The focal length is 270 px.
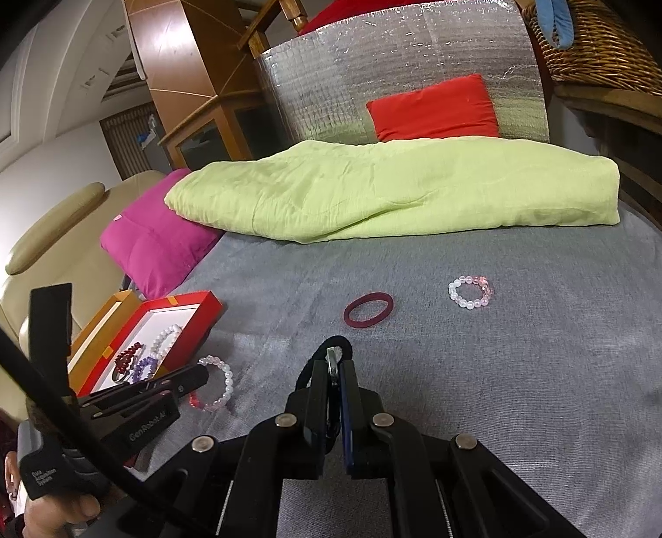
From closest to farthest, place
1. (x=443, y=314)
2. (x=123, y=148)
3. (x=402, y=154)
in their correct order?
(x=443, y=314) → (x=402, y=154) → (x=123, y=148)

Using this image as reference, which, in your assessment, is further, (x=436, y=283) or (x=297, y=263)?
(x=297, y=263)

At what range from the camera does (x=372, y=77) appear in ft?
2.440

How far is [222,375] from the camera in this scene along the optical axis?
260 mm

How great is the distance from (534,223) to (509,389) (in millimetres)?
257

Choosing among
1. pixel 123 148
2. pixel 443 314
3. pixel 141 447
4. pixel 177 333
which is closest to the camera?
pixel 141 447

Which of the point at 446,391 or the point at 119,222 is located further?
the point at 119,222

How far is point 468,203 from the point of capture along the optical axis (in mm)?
328

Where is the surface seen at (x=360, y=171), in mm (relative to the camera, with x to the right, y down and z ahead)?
(51, -171, 448)

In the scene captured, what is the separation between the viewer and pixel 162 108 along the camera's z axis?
858mm

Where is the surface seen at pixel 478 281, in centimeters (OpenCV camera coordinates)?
(15.1, 1.0, 24.6)

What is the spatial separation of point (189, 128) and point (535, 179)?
1131 mm

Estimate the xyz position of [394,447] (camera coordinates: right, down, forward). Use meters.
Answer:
(0.018, 0.050, 0.061)

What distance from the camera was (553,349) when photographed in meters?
0.157

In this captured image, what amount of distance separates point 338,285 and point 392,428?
25.7 centimetres

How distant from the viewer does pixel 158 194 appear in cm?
62.6

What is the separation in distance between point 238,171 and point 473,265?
0.510 m

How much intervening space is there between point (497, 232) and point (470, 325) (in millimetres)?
177

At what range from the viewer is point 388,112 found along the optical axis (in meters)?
0.762

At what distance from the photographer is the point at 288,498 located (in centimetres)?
13.2

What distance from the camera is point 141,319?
44.7 cm

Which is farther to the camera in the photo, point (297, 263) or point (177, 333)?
point (297, 263)

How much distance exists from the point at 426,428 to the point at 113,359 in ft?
1.756
